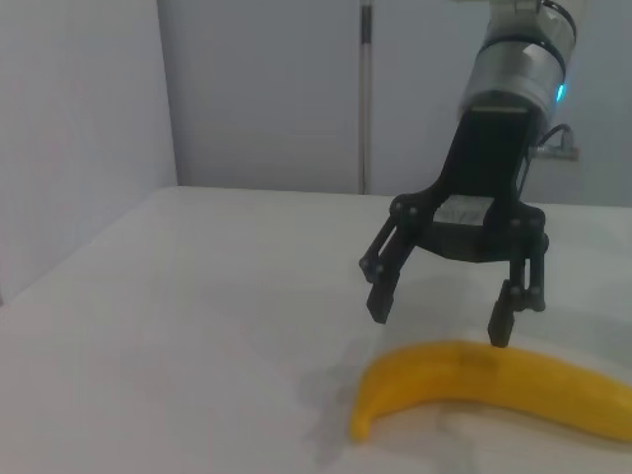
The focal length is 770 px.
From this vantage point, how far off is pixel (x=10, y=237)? 26.0 inches
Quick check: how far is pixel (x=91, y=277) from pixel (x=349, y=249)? 9.6 inches
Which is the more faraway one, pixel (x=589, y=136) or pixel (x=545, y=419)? Pixel (x=589, y=136)
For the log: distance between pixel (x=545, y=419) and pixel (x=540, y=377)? 1.2 inches
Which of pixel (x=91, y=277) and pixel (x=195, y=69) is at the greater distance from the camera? Pixel (x=195, y=69)
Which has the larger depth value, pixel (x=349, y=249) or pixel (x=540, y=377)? Pixel (x=349, y=249)
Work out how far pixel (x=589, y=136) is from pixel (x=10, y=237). 23.4 inches
